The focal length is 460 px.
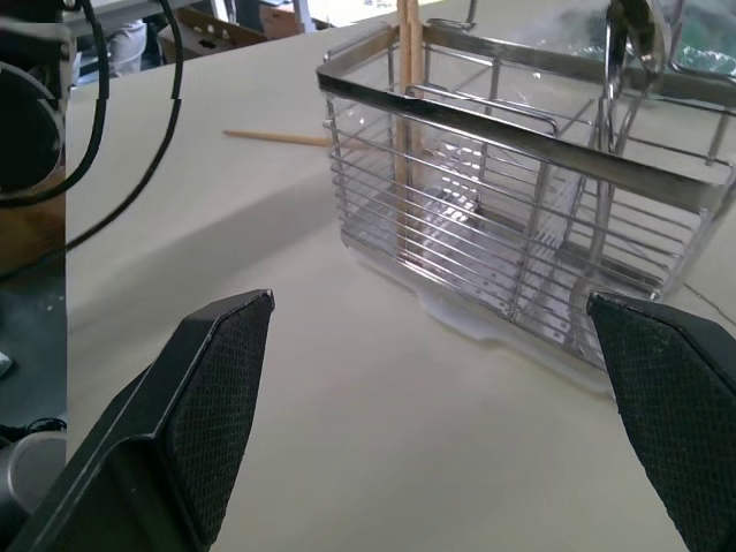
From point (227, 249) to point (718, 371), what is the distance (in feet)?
1.072

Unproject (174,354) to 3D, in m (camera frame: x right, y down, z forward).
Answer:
(-0.029, 0.012, 0.068)

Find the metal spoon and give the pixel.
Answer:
(627, 53)

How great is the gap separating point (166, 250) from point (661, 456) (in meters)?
0.348

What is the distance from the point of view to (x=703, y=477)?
0.067m

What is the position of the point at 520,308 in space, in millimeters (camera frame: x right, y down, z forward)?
(89, 19, 268)

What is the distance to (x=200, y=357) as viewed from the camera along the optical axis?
0.067 meters

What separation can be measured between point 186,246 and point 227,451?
0.309 m

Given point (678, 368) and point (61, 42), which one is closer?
point (678, 368)

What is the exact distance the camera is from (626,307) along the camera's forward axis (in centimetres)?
8.9

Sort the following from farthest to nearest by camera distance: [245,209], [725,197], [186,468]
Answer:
[245,209] → [725,197] → [186,468]

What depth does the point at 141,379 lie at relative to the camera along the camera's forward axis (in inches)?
2.55

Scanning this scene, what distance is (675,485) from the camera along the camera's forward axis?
0.072 m

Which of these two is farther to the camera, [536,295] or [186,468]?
[536,295]

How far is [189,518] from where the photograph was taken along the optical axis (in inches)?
2.45

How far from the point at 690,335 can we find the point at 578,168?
0.120 m

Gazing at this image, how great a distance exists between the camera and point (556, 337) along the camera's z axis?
0.865 ft

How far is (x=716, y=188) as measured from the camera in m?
0.153
